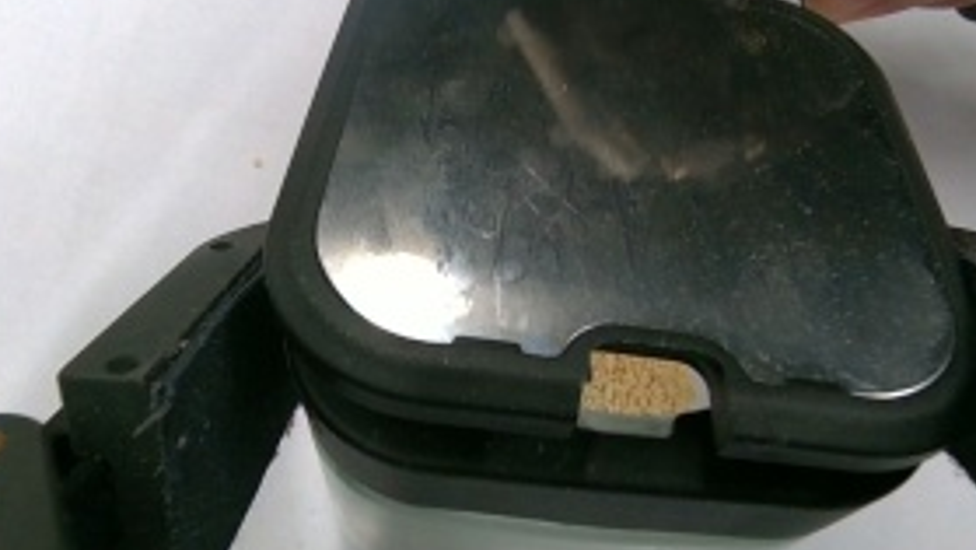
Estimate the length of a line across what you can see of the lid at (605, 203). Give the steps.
True size ≈ 7.1 cm
Endpoints: (293, 164), (949, 246)
Apparent size = √((949 - 293)² + (246 - 164)²) = 661 px
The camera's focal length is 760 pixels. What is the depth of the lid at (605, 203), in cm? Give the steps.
Distance from the camera = focal length · true size / apparent size = 760 · 7.1 / 661 = 8.2 cm
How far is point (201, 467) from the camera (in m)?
0.074
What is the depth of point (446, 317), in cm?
6.9
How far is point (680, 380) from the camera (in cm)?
7.0
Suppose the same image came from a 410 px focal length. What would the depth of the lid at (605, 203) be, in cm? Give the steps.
Distance from the camera = focal length · true size / apparent size = 410 · 7.1 / 661 = 4.4 cm
